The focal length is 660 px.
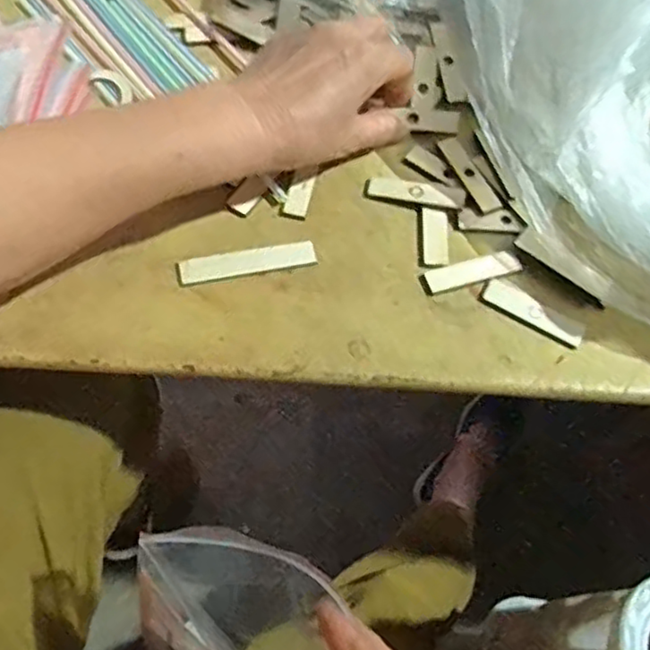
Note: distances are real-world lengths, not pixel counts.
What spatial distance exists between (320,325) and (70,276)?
14.8 cm

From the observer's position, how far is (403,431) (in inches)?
42.41

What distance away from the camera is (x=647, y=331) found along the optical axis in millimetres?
384

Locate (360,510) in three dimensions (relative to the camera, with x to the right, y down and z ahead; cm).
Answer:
(5.7, 29.7, 106.2)

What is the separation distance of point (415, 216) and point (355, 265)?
0.053 metres

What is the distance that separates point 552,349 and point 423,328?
0.076m

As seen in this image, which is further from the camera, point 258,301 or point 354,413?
point 354,413

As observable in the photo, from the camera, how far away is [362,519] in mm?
1056

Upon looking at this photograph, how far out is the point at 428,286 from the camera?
0.394 m

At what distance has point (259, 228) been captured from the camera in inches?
16.00

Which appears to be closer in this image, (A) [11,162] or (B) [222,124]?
(A) [11,162]

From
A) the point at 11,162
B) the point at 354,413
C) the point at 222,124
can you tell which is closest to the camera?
the point at 11,162

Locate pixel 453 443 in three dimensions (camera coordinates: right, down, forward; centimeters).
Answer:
(20.2, 18.6, 104.3)

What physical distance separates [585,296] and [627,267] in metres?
0.029

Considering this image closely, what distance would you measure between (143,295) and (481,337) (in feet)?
0.643

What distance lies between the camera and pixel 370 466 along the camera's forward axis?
3.540ft

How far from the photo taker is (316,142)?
0.372 meters

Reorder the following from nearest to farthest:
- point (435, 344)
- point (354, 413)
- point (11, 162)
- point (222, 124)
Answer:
point (11, 162)
point (222, 124)
point (435, 344)
point (354, 413)

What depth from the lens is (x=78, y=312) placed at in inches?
14.67

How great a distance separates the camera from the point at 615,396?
1.235ft

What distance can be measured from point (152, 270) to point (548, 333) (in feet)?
0.764

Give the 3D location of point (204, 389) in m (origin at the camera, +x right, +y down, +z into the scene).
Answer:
(-0.199, 0.106, 1.100)
